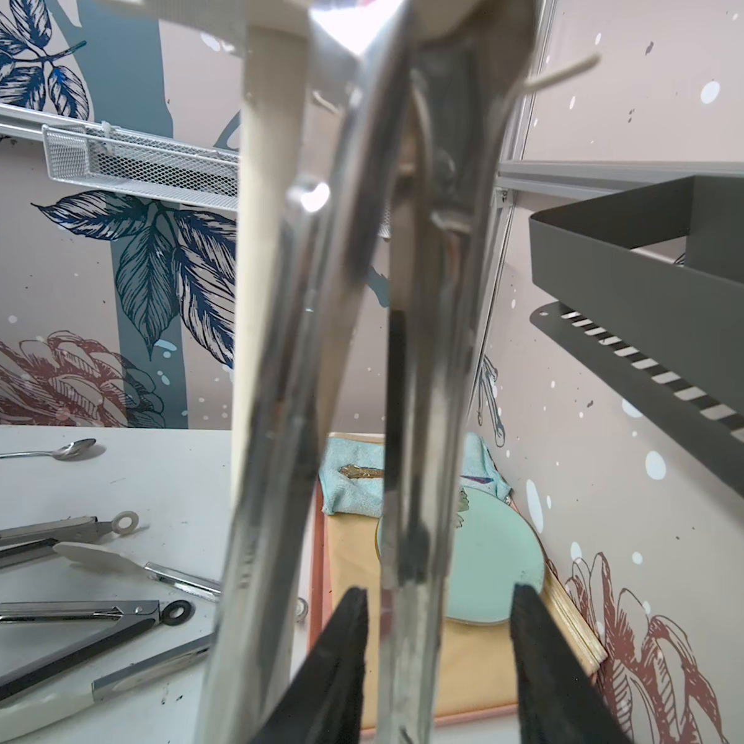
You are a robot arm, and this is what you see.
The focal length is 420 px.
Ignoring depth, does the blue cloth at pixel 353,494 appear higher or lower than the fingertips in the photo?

higher

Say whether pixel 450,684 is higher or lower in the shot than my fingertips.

lower

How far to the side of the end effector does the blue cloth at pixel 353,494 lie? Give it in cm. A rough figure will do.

11 centimeters to the left

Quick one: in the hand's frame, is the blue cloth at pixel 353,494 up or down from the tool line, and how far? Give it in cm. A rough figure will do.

27 centimeters down

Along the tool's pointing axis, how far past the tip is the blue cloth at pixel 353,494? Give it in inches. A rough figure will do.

13 inches

